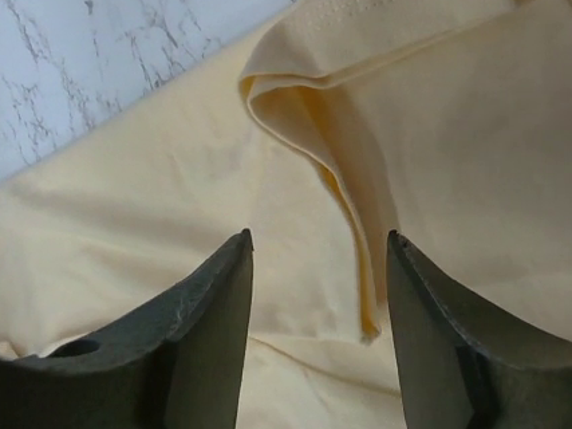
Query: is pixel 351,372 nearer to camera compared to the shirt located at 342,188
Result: no
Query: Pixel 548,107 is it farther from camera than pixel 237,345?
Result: yes
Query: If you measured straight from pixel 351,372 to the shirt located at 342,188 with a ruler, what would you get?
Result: ~82 mm
